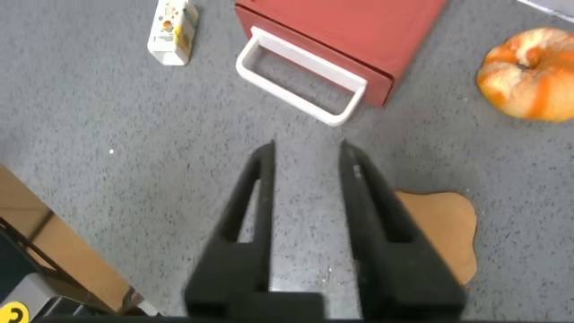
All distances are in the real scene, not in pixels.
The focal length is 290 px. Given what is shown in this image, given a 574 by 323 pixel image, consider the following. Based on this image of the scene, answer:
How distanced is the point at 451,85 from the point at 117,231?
17.74 inches

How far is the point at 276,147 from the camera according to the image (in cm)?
36.1

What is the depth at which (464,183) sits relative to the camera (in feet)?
1.048

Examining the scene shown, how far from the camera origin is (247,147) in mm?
367

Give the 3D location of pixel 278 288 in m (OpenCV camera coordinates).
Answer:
(-0.007, 0.139, 0.326)

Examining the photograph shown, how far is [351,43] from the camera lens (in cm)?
29.0

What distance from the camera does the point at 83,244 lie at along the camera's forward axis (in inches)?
16.37

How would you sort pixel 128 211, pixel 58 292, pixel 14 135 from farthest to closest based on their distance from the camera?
pixel 14 135, pixel 58 292, pixel 128 211

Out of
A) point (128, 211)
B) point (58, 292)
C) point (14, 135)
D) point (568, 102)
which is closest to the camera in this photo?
point (568, 102)

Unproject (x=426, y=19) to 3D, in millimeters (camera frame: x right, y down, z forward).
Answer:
(139, -142, 283)

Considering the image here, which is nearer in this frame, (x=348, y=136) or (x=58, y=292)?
(x=348, y=136)

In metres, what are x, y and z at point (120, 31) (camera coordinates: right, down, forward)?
(-0.249, -0.201, 0.437)

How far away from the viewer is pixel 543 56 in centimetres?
31.0

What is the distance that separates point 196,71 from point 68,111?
0.202 m

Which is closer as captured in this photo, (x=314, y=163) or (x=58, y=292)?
(x=314, y=163)

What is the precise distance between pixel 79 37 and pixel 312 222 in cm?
45.3

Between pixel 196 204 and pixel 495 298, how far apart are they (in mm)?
342

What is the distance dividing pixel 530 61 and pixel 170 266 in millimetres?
477

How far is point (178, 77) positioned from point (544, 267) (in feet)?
1.580

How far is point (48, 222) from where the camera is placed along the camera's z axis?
1.389 feet

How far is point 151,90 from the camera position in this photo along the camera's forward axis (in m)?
0.407

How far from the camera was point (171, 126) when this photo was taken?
0.390 meters
